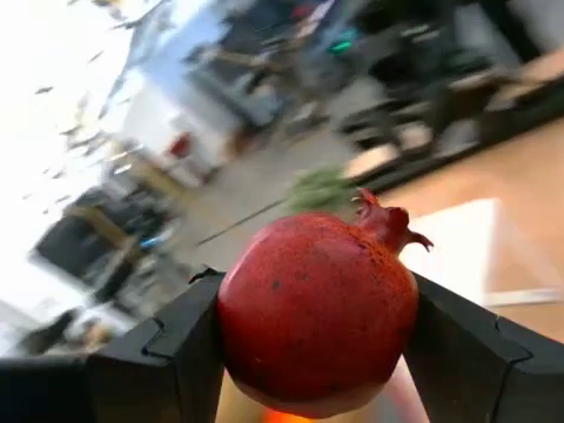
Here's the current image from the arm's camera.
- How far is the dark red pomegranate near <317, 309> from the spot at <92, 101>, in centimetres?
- 490.5 centimetres or so.
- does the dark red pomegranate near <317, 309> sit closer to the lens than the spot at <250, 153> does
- Yes
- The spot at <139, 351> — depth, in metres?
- 0.060 metres, roughly.
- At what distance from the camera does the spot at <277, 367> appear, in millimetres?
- Maybe 78 millimetres.
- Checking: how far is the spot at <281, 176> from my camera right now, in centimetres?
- The depth is 459.2 centimetres.
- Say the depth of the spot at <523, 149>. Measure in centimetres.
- The camera is 53.4 centimetres from the spot at <523, 149>.
